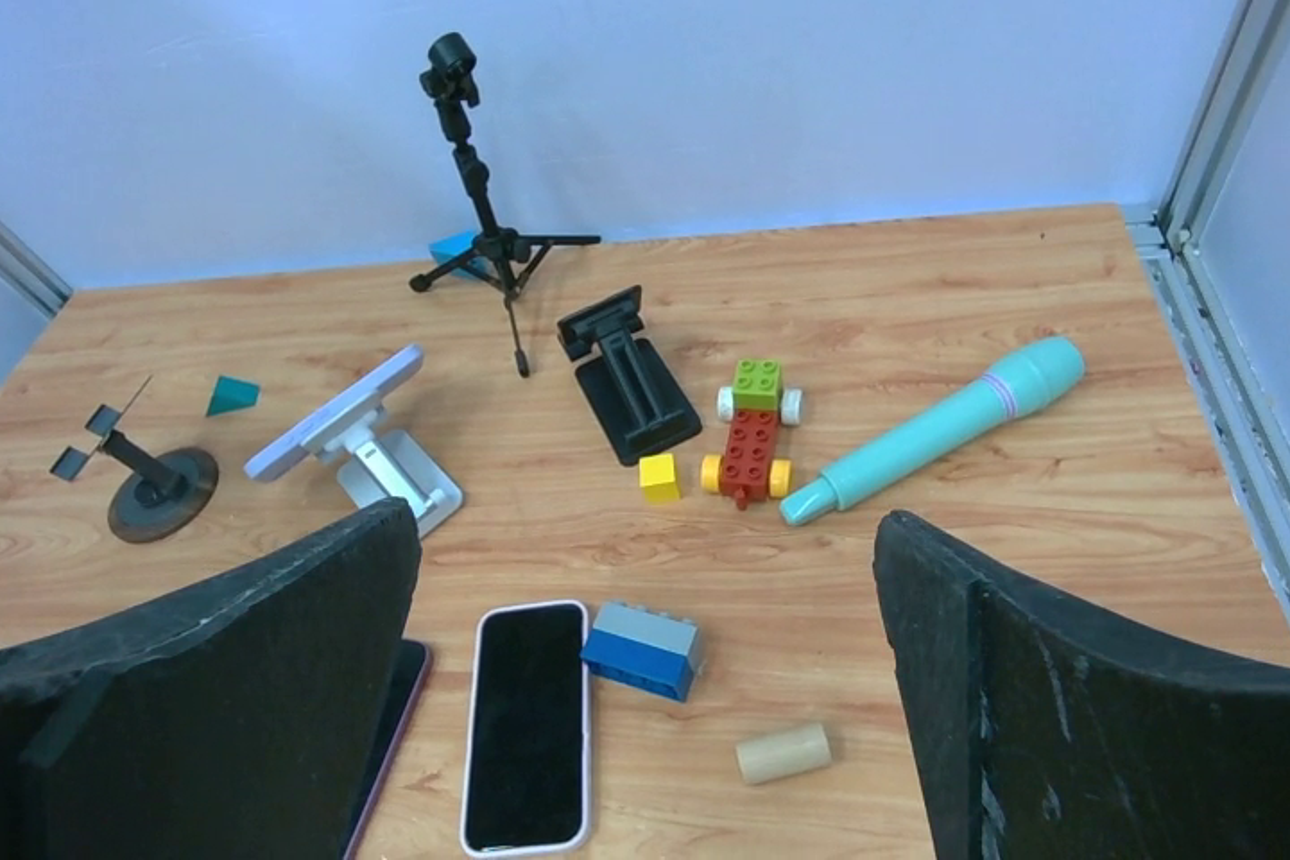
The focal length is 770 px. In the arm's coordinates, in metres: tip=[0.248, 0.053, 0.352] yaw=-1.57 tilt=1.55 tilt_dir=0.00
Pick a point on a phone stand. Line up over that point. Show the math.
Phone stand: pixel (635, 395)
Going straight down, the gripper lands at: (773, 849)
Offset right in the image ~ -0.077 m
Offset up in the image ~ 0.298 m
Image right, in the arm's axes = (cos(yaw), sin(yaw)) = (cos(-1.57), sin(-1.57)) = (0.001, -1.000)
Image up, in the arm's axes = (-sin(yaw), cos(yaw)) = (1.000, 0.001)
Move = offset right * image right + offset up * image up = -0.077 * (0.001, -1.000) + 0.298 * (1.000, 0.001) = (0.298, 0.077) m
Goal = tip + move = (0.248, 0.053) + (0.298, 0.077) = (0.546, 0.130) m
Distance to move = sqrt(0.298**2 + 0.077**2) = 0.308 m
Lined up to begin with (within 0.02 m)? 0.308 >= 0.02, so no
